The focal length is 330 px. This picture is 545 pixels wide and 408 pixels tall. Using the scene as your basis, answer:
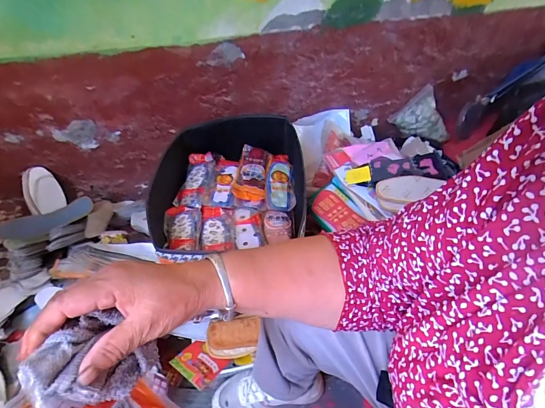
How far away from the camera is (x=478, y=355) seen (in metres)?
0.212

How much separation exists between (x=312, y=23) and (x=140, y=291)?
1.001 m

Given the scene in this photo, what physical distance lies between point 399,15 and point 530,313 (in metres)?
1.134

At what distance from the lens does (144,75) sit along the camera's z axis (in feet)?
3.108

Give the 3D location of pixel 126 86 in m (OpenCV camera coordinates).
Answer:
(-0.420, -0.339, 0.948)

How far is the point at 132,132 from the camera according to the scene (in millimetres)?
1039

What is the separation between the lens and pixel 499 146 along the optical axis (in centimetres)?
21.2

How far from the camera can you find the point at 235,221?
30.69 inches

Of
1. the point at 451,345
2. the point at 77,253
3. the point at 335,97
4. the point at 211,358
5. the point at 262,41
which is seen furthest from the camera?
the point at 335,97

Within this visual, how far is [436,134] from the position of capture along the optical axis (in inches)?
55.52

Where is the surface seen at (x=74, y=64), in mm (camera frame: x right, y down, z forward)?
(-518, -365, 861)

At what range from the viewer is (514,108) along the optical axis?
3.979 ft

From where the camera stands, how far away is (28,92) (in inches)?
33.53

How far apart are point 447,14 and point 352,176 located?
2.818ft

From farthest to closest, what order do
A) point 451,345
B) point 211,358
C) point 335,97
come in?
1. point 335,97
2. point 211,358
3. point 451,345

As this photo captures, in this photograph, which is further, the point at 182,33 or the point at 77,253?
the point at 182,33

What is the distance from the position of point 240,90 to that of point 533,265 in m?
1.015

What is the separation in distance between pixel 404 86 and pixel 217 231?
1.013 metres

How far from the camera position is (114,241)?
34.95 inches

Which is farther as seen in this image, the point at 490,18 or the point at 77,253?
the point at 490,18

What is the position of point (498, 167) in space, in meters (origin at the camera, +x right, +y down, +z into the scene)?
(0.150, -0.024, 0.216)

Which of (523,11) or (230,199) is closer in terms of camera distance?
(230,199)

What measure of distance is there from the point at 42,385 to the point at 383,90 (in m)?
1.345
